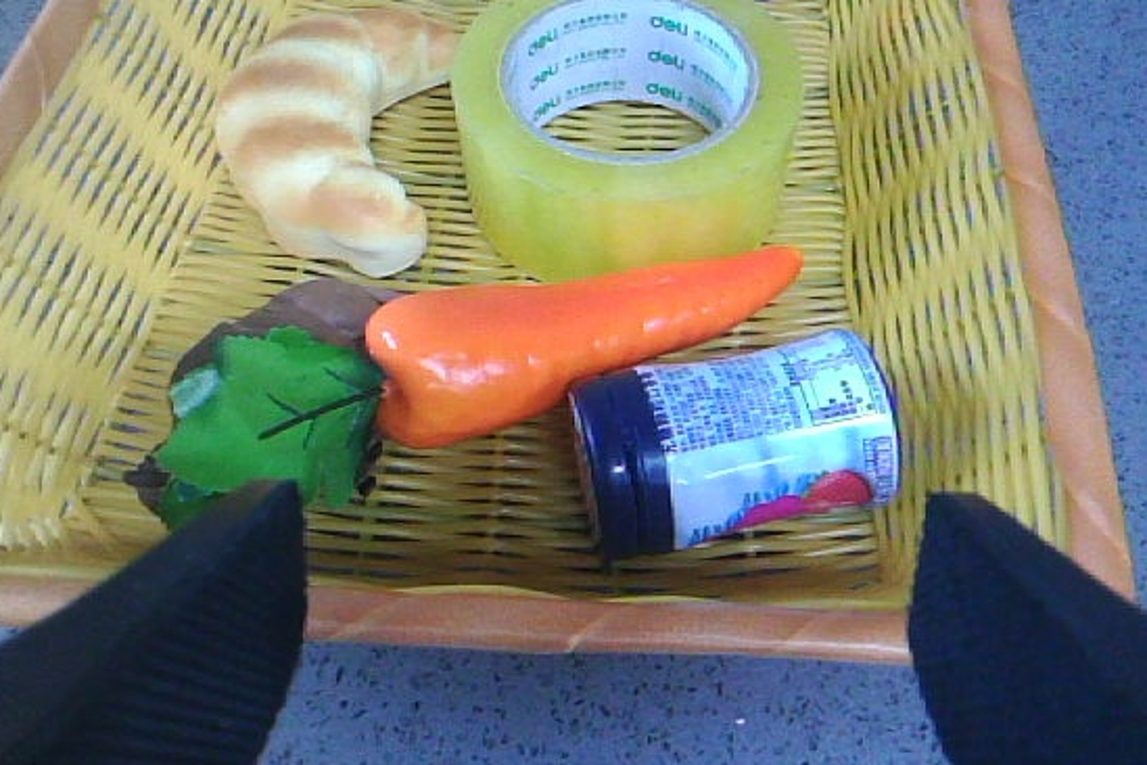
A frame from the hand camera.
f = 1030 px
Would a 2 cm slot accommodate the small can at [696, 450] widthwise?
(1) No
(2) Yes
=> 1
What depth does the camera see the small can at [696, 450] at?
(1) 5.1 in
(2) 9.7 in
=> 2
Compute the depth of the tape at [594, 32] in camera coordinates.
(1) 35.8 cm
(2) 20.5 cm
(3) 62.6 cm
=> 1
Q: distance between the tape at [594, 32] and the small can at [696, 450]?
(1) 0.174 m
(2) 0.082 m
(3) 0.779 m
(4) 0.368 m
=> 1
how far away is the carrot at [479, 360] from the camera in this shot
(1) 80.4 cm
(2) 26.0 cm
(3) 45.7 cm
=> 2
